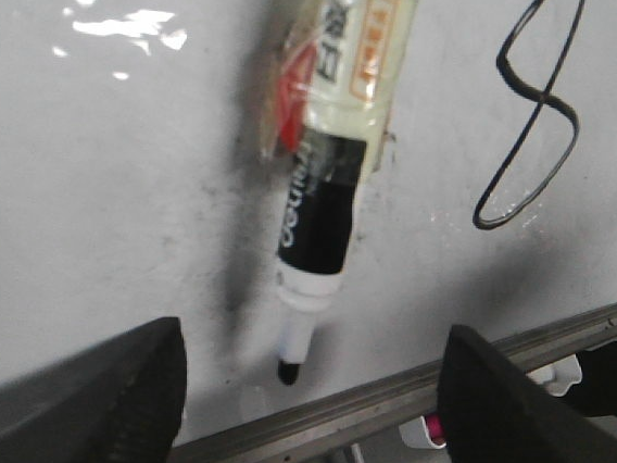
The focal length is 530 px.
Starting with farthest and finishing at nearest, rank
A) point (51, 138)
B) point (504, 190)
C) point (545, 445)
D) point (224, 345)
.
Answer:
point (504, 190), point (224, 345), point (51, 138), point (545, 445)

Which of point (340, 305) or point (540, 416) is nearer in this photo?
point (540, 416)

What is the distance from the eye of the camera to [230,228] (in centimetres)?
12.7

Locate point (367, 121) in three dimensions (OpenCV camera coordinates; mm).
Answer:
(11, -21, 101)

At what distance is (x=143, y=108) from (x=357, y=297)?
3.51 inches

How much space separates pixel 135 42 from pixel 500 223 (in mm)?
140

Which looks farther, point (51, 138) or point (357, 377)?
point (357, 377)

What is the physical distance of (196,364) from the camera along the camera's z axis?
0.463 ft

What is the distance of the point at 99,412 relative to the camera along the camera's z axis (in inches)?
3.12

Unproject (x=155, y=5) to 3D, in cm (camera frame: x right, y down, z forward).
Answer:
(-2.7, -4.0, 9.6)

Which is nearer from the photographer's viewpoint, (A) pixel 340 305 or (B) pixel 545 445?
(B) pixel 545 445

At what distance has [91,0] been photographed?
90 mm

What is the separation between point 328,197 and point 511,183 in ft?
0.337

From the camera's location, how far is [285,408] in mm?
169

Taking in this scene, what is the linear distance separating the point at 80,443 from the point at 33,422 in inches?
0.42

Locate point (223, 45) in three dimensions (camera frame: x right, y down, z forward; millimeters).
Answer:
(-17, -37, 105)

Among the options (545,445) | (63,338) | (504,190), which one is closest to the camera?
(545,445)

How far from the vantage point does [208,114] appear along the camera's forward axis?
11.1cm

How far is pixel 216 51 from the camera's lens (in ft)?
0.346

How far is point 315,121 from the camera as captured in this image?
10.0 cm

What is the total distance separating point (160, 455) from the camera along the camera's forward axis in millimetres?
102

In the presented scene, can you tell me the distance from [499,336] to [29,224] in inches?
7.38
